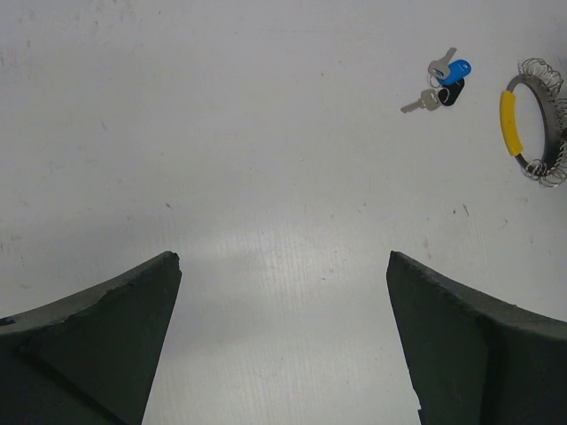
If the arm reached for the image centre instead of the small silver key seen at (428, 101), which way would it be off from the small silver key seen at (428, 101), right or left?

left

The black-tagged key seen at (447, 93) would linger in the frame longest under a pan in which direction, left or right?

right

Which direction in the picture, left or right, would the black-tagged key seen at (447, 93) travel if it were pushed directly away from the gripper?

right

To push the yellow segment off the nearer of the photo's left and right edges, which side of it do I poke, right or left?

left

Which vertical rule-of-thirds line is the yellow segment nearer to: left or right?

right

